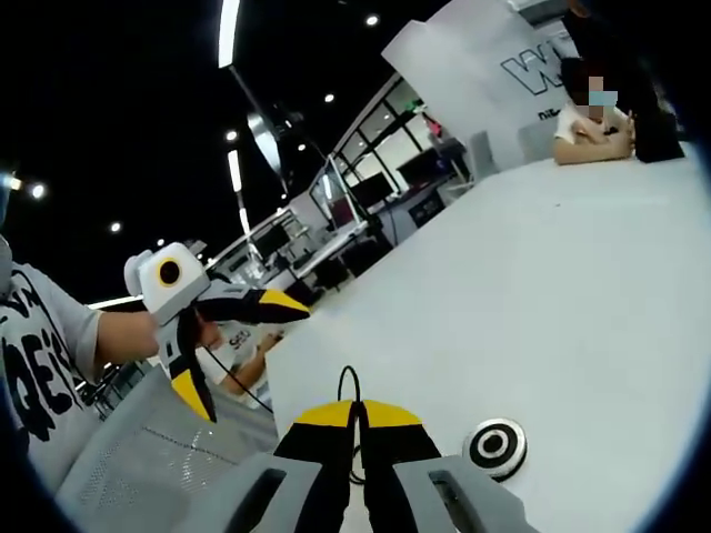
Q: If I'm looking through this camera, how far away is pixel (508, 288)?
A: Roughly 24.4 cm.
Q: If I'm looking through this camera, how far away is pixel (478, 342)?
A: Roughly 20.8 cm.
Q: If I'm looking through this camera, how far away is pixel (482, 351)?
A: Roughly 19.6 cm.
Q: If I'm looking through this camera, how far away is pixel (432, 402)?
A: Roughly 18.0 cm.
